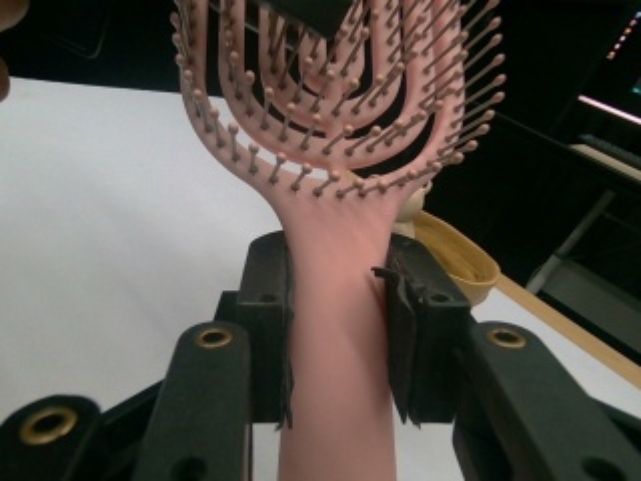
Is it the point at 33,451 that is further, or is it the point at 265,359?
the point at 265,359

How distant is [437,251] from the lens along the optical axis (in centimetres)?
28.0

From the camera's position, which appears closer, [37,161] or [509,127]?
[37,161]

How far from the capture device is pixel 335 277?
0.298ft

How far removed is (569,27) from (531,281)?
83.6 cm

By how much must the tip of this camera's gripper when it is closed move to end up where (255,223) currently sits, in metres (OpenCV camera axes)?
(-0.055, -0.020, 0.234)

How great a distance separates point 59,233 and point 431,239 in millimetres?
227

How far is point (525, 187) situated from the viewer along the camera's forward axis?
1608 millimetres

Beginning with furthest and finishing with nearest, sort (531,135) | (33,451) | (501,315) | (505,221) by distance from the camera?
(505,221) > (531,135) > (501,315) > (33,451)

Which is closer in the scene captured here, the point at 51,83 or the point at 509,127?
the point at 51,83

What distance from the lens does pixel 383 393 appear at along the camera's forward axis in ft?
0.292

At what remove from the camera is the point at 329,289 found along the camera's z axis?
9.1 centimetres

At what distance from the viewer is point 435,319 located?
0.074m

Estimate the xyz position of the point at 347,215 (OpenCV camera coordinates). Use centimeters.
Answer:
(0.6, -0.5, 9.3)

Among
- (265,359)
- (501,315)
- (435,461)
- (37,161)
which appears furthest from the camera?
(501,315)

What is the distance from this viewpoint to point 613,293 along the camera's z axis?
149.5 centimetres

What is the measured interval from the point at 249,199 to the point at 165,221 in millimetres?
93

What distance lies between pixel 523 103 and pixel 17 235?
1.590 meters

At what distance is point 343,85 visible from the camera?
0.092 meters

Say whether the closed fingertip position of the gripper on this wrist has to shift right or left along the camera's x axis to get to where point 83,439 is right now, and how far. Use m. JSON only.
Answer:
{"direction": "left", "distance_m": 0.031}

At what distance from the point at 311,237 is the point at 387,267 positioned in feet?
0.057

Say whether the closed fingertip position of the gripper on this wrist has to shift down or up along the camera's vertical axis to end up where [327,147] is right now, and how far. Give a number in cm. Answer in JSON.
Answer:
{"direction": "up", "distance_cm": 2.6}

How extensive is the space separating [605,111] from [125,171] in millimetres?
1524

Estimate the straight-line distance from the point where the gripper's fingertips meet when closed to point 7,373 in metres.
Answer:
0.148

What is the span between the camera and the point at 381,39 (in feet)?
0.306

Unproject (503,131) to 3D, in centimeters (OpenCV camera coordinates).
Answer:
(44.8, -26.8, 109.2)

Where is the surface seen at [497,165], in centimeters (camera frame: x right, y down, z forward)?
(66.5, -28.4, 167.8)
